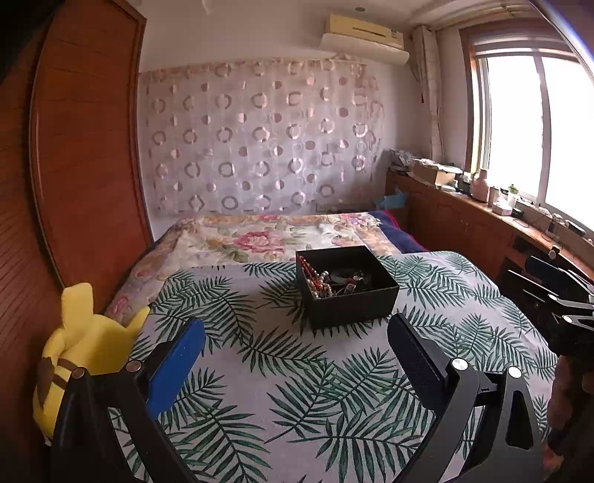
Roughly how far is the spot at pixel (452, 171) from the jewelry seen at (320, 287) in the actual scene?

Around 1.83 m

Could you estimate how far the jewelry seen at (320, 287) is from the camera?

Around 0.35 m

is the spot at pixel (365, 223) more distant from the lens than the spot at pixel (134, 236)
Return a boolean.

True

